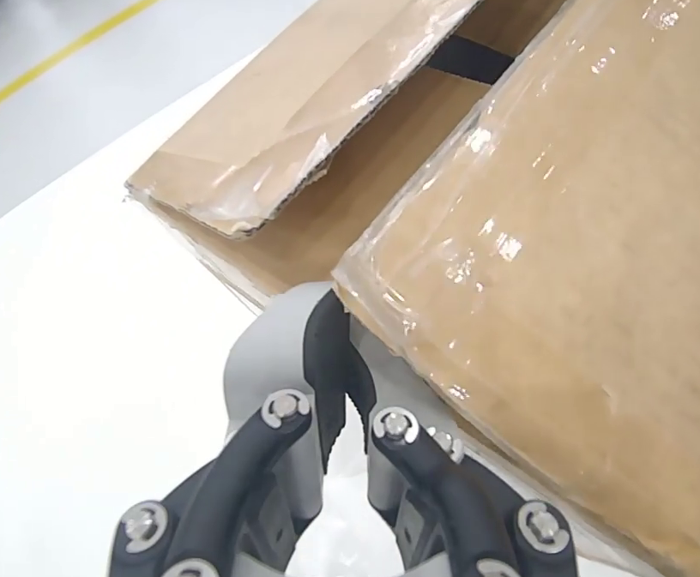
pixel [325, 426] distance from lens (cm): 9.9
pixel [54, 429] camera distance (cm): 31.5
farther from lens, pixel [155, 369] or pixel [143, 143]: pixel [143, 143]
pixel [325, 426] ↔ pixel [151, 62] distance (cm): 193.3
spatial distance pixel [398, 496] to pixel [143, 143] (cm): 47.4
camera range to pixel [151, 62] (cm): 161.4
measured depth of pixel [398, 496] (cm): 8.1
